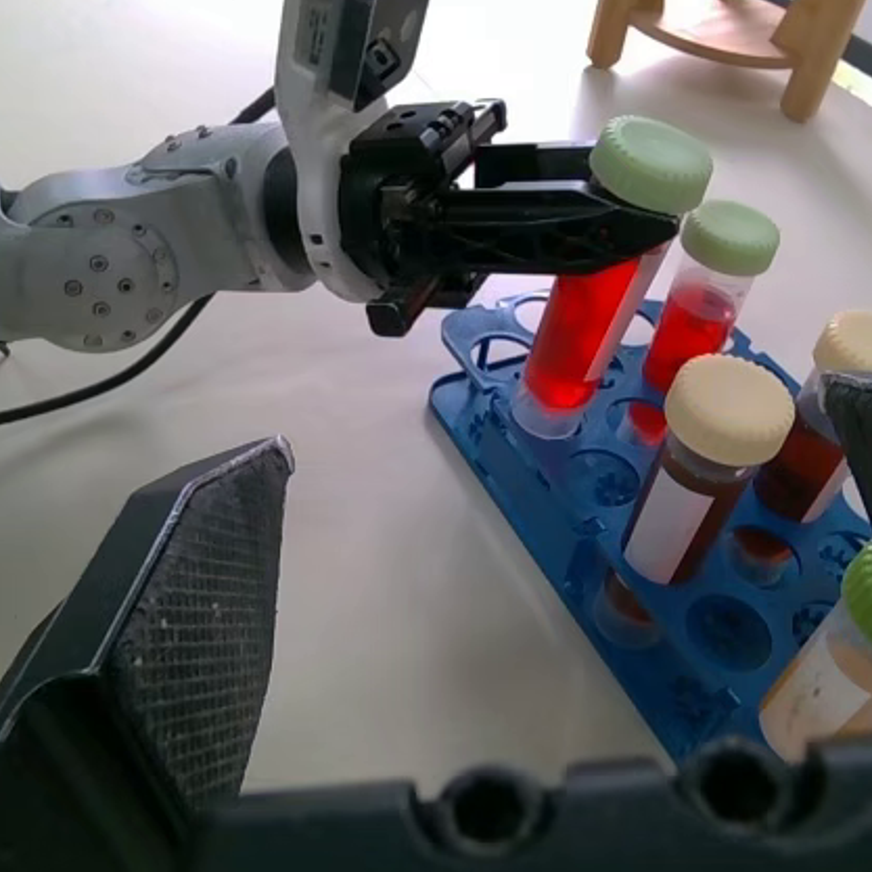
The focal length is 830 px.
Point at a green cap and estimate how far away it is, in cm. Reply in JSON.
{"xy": [647, 162], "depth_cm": 23.1}
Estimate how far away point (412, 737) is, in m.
0.26
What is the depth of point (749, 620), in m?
0.26
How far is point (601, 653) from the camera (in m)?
0.29
